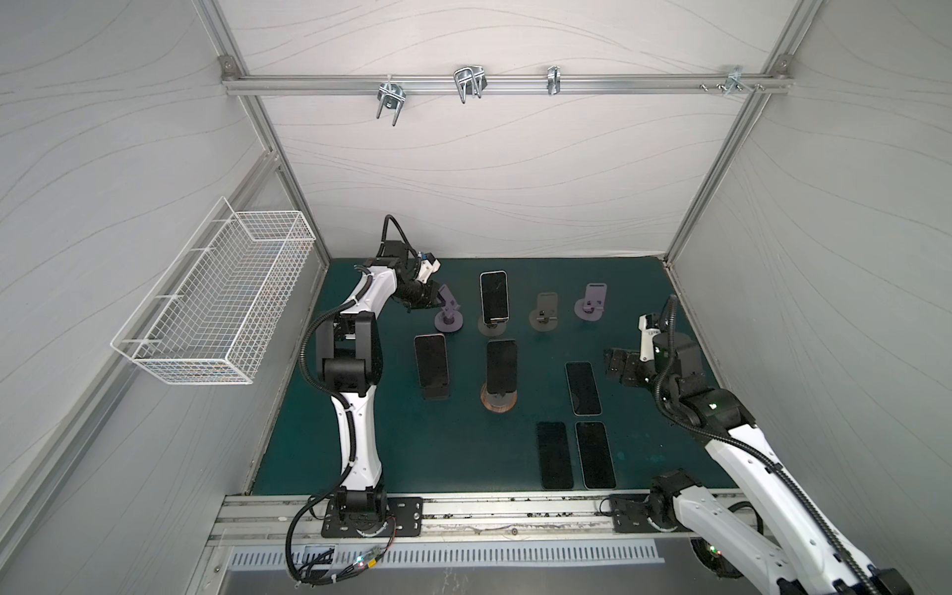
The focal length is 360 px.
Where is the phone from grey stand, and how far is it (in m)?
(593, 445), 0.842 m
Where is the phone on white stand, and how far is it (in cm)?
(493, 284), 98.0 cm
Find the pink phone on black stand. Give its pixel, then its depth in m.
(430, 352), 0.844 m
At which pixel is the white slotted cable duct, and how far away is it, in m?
(246, 559), 0.708 m
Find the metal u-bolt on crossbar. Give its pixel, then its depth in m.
(469, 81), 0.794 m
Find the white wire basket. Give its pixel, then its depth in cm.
(212, 316), 69.7 cm
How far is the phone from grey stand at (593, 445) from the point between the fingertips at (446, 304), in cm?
51.0
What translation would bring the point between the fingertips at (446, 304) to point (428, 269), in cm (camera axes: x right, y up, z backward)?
-4.2, 9.3, 4.9
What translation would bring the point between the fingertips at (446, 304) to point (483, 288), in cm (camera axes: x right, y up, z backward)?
10.3, 4.4, 2.2
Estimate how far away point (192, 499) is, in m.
0.689
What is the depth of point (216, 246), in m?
0.723
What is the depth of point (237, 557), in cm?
70.8
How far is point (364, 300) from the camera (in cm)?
64.3
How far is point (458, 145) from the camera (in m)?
0.959
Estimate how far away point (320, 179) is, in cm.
103.3
